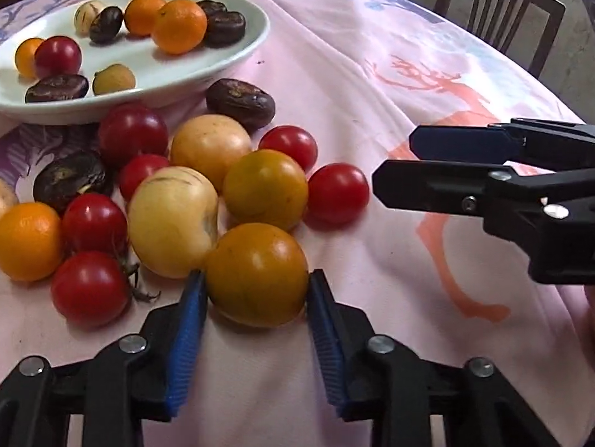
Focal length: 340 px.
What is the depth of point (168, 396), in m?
0.064
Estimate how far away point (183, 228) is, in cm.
11.8
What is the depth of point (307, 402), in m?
0.104
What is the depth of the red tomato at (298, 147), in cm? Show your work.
Actual size ≈ 2.8 cm
Endpoints: (267, 132), (317, 157)
Apparent size = √((317 - 267)² + (157 - 132)²) = 56 px
Depth = focal length × actual size / apparent size = 340 × 2.8 / 56 = 17.0 cm
